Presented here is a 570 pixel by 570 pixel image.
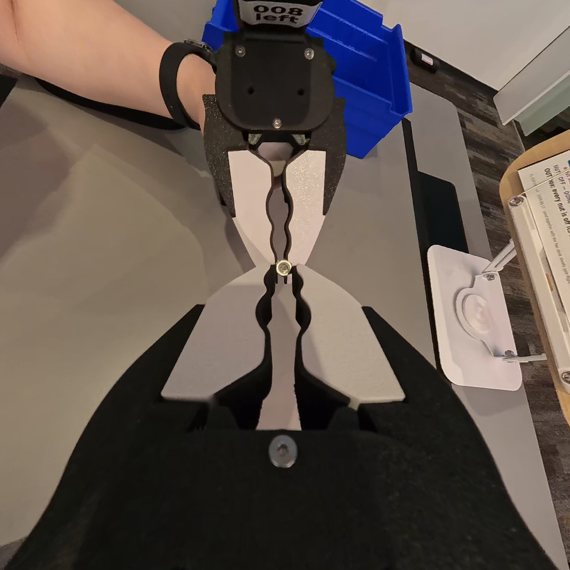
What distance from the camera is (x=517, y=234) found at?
0.921 ft

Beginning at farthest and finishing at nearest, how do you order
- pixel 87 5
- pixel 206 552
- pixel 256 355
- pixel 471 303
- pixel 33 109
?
pixel 471 303 > pixel 33 109 > pixel 87 5 > pixel 256 355 > pixel 206 552

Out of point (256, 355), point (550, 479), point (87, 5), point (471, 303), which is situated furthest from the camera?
point (550, 479)

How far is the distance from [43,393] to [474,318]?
542 millimetres

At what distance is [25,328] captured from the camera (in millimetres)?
215

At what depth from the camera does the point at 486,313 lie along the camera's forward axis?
1.282 ft

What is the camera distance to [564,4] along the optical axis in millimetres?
1926

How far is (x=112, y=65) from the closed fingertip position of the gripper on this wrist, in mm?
278

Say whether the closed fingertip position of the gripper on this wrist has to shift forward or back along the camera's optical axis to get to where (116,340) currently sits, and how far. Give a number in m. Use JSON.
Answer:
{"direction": "forward", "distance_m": 0.091}

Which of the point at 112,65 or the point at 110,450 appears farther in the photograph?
the point at 112,65

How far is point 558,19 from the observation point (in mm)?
2002

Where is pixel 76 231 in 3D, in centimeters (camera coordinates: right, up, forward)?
(-21.9, 5.6, 25.2)

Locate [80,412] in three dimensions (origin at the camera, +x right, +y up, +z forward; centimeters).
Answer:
(-18.0, -11.2, 21.0)

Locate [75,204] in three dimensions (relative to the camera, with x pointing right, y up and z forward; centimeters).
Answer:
(-22.7, 8.7, 25.9)

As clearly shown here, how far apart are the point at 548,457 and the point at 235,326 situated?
208.6cm

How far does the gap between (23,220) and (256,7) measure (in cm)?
28.7

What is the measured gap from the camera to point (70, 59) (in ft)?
0.773

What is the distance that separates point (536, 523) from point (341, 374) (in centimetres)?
50.0

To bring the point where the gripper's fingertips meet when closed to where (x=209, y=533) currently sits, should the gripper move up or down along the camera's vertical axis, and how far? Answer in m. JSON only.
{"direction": "down", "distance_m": 0.050}

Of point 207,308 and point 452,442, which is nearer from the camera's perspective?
point 452,442

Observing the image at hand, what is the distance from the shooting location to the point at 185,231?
0.947 ft

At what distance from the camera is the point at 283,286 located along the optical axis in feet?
1.008

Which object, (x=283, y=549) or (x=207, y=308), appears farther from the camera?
(x=207, y=308)

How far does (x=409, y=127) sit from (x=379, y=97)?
0.806 feet

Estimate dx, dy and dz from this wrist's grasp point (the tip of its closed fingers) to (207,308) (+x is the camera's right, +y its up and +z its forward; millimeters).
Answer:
(-29, -19, -50)

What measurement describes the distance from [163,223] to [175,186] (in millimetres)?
55

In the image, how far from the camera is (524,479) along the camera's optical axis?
1.095 feet
